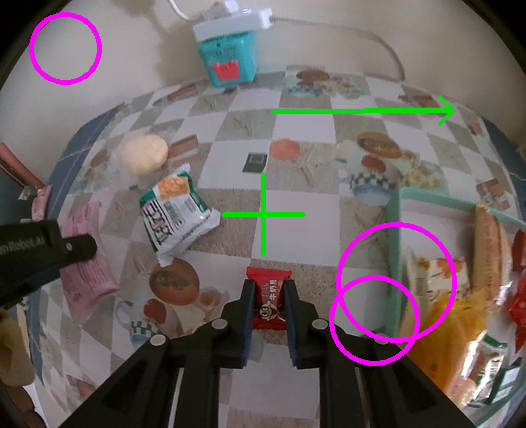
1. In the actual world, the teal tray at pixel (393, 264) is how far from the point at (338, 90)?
approx. 24.1 cm
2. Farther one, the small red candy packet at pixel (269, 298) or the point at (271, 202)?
the point at (271, 202)
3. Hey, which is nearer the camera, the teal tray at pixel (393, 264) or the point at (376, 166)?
the teal tray at pixel (393, 264)
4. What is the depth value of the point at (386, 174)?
approx. 16.0 cm
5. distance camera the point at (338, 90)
approx. 21.7 cm
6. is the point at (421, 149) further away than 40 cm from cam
no
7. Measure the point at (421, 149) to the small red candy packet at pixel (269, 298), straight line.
approx. 22.7 cm
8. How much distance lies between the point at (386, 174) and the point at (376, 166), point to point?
approx. 1.3 cm
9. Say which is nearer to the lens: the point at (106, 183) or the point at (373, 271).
the point at (373, 271)
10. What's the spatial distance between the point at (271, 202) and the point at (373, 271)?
approx. 9.8 cm
